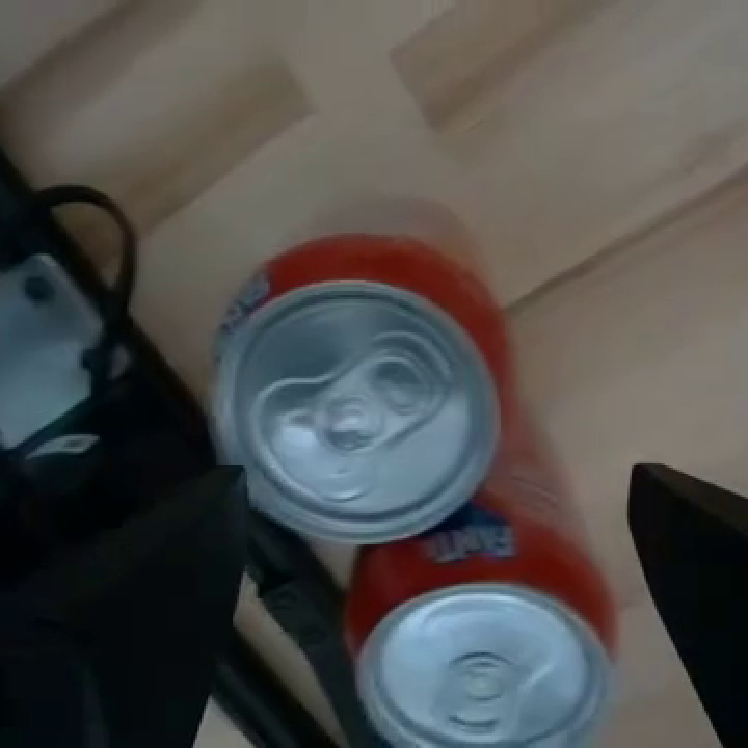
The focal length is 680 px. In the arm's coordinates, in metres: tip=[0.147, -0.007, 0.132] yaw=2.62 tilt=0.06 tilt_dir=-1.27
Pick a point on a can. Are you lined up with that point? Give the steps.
Can: pixel (362, 366)
Where the gripper would land: (427, 441)
Error right in the image ≈ -0.012 m
Error up in the image ≈ 0.015 m
Image right, in the arm's axes = (cos(yaw), sin(yaw)) = (cos(2.62), sin(2.62)) = (-0.867, 0.498)
Image up, in the arm's axes = (-sin(yaw), cos(yaw)) = (-0.498, -0.867)
Move = error right × image right + error up × image up = -0.012 × (-0.867, 0.498) + 0.015 × (-0.498, -0.867) = (0.003, -0.019) m
Target = tip + move = (0.147, -0.007) + (0.003, -0.019) = (0.150, -0.026) m
Distance to move = √(0.003² + (-0.019)²) = 0.019 m
Lined up (within 0.02 m)? 0.019 < 0.02, so yes
